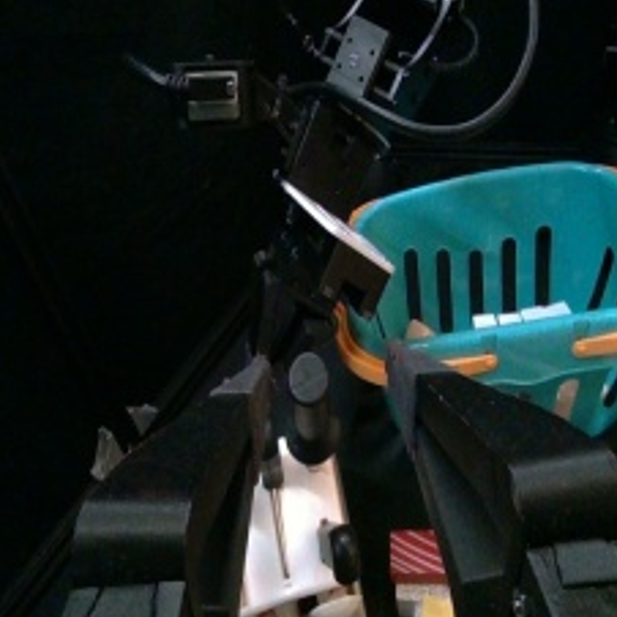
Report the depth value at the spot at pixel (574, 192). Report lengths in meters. 0.404 meters
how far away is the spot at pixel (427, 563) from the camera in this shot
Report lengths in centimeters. 28.7 centimeters
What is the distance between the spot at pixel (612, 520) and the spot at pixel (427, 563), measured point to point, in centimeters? 24.1 centimeters
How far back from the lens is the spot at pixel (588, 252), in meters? 0.408 meters
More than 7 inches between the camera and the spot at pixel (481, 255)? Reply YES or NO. YES
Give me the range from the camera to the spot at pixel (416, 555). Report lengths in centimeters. 29.2 centimeters
